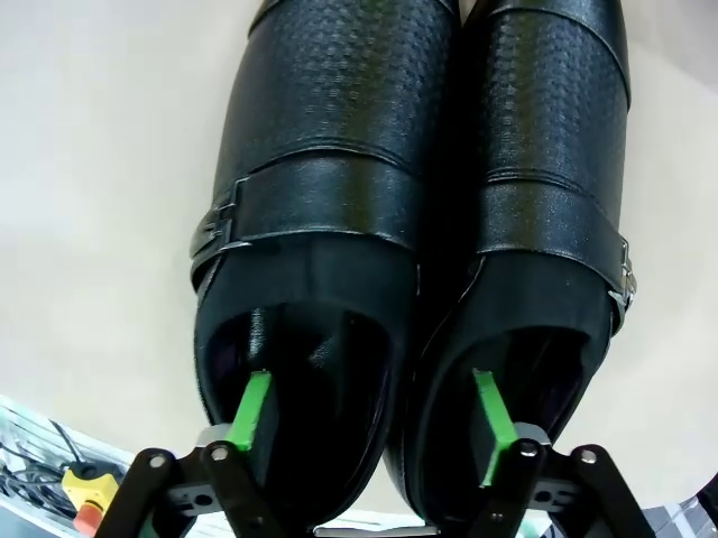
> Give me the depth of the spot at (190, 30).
Its depth is about 15.8 centimeters.
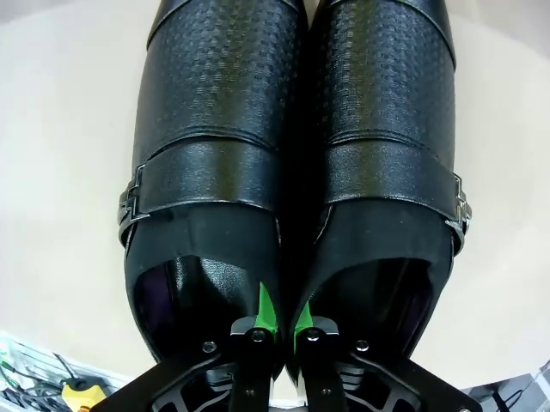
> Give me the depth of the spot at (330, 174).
Its depth is about 10.4 centimeters.
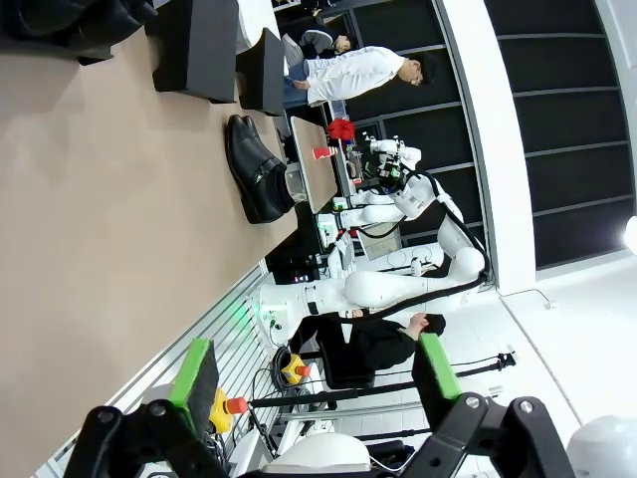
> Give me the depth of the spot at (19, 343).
Its depth is about 24.7 centimeters.
